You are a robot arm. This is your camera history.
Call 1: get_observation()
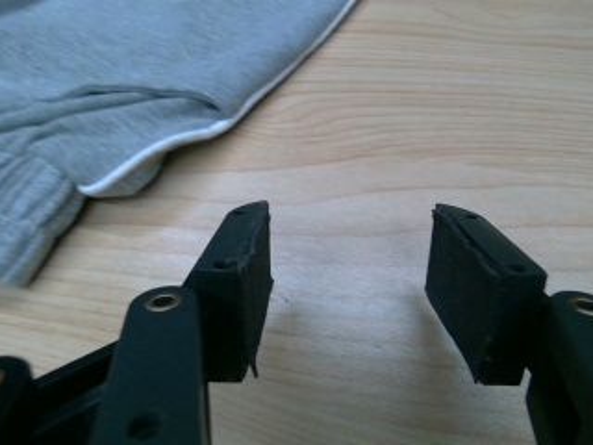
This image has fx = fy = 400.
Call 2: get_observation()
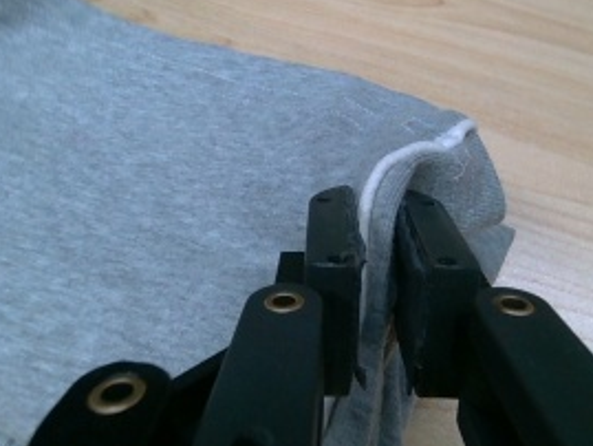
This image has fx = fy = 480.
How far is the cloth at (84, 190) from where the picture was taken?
152 mm.
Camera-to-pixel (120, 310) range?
Close to 124 mm.
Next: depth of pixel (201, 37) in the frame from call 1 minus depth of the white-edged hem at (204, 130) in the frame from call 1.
About 37 mm.
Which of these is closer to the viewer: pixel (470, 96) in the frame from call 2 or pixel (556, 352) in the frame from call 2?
Going with pixel (556, 352) in the frame from call 2.
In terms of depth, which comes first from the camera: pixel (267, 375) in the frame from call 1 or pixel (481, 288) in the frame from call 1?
The closer one is pixel (481, 288) in the frame from call 1.
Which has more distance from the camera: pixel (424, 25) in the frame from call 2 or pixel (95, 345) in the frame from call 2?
Farther: pixel (424, 25) in the frame from call 2
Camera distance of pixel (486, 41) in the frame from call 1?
I'd say 172 mm.
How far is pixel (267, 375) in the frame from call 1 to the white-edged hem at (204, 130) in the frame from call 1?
Close to 85 mm.
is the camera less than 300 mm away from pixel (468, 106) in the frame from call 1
yes
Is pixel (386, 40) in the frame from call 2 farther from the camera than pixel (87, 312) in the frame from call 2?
yes
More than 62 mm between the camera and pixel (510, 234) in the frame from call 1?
yes
